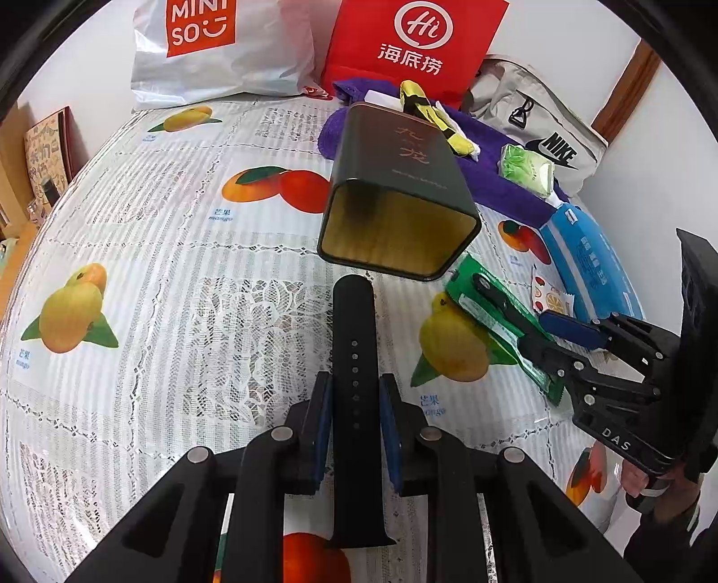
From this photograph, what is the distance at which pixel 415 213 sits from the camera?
0.422 feet

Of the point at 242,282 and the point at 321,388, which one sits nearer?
the point at 321,388

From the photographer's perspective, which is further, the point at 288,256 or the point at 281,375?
the point at 288,256

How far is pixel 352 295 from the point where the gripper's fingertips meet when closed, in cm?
4.4

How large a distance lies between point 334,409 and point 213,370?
60 millimetres

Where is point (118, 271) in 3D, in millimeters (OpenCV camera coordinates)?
(-146, -25, 122)

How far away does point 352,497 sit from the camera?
9.6 cm

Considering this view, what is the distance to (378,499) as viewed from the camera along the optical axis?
0.096m

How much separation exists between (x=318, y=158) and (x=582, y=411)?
27.4 centimetres

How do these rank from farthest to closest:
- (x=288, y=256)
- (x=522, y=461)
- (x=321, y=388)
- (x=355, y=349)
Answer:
(x=288, y=256), (x=355, y=349), (x=321, y=388), (x=522, y=461)

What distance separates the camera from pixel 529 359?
0.528ft

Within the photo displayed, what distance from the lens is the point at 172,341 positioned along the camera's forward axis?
0.117m

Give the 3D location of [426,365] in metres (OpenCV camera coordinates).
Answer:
(0.040, 0.030, 0.147)

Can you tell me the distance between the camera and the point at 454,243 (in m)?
0.145

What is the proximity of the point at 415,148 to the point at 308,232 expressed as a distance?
86 millimetres

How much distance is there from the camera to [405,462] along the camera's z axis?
0.230 ft

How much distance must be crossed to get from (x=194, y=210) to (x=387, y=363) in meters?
0.161

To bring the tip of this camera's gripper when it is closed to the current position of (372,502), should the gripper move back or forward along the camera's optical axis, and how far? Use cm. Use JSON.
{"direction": "back", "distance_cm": 3.5}

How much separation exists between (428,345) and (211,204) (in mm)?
171

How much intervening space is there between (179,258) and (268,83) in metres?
0.266

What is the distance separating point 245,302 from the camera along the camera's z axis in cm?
13.8

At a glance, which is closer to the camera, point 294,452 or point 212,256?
point 294,452

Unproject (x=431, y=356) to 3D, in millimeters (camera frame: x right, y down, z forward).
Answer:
(43, 25, 151)

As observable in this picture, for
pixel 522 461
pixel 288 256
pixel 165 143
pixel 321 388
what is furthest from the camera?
pixel 165 143

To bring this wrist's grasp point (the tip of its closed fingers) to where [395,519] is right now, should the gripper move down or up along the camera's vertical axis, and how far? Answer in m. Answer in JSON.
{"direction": "down", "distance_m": 0.064}

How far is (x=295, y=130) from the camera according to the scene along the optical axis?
23.5 cm

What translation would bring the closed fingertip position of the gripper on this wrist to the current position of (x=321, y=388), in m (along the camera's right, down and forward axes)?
(-0.013, -0.005, -0.025)
